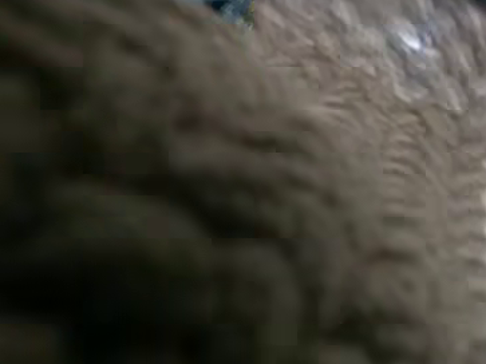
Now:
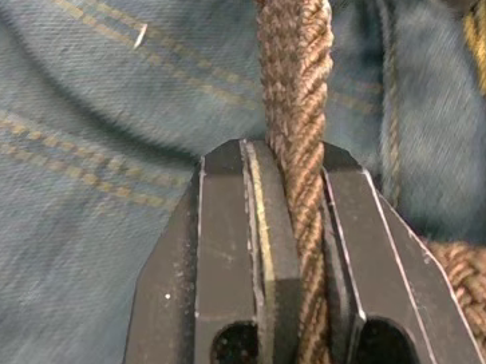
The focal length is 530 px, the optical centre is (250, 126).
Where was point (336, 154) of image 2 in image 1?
on the gripper
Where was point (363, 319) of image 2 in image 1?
moved
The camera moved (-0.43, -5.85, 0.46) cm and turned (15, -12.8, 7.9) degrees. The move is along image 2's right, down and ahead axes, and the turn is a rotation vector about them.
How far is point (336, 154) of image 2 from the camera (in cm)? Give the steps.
Match in image 1: it moves with the camera, so can't triangulate
Estimated depth ≈ 7.7 cm
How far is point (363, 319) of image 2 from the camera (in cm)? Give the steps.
Match in image 1: it moved, so can't triangulate
Estimated depth ≈ 5.6 cm
